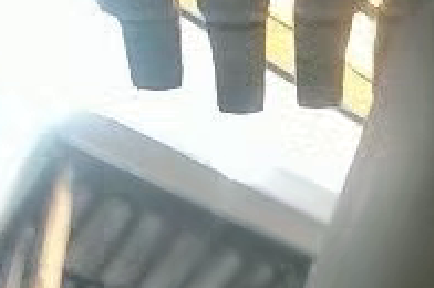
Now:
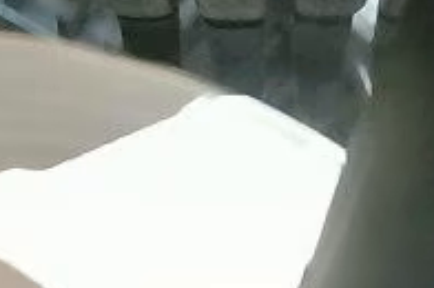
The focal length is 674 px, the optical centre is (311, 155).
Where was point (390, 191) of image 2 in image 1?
on the gripper
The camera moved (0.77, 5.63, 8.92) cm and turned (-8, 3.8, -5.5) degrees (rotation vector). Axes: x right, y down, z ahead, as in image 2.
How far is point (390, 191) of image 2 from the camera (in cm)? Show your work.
Same point in image 1: it moves with the camera, so can't triangulate
Depth ≈ 6.1 cm
